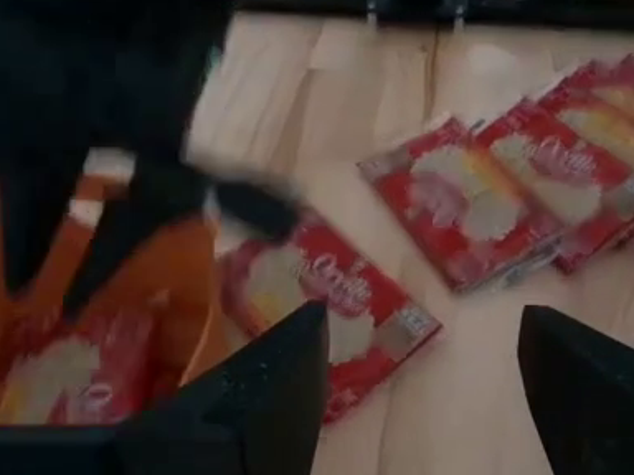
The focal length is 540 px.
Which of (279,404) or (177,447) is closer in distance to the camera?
(177,447)

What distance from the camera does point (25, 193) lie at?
9.21 inches

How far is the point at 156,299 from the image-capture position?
0.39 metres

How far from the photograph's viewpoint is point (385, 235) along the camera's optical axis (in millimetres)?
433

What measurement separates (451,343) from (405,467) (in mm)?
90

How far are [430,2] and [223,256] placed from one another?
1.383ft

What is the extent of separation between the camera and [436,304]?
385 mm

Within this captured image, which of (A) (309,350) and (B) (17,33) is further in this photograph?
(B) (17,33)

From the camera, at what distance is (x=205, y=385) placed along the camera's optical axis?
7.2cm

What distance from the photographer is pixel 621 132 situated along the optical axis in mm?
423

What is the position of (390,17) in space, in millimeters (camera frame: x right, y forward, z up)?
(91, 650, 271)

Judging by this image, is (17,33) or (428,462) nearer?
(17,33)

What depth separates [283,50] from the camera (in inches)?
25.05

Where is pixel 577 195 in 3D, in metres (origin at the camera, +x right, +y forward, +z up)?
(0.208, 0.406, 0.034)

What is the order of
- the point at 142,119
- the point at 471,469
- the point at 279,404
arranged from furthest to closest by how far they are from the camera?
the point at 471,469, the point at 142,119, the point at 279,404

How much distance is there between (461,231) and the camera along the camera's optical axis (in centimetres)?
41.2

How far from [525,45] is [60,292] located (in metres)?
0.54

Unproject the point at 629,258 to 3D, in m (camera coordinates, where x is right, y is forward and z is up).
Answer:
(0.246, 0.393, -0.016)

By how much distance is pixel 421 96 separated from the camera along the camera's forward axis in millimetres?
553

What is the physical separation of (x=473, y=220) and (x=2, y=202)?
31.0 centimetres

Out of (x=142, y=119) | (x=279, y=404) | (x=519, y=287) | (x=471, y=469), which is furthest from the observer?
(x=519, y=287)

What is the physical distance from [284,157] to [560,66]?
32.9 centimetres

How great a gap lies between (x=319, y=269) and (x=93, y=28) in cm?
26.4
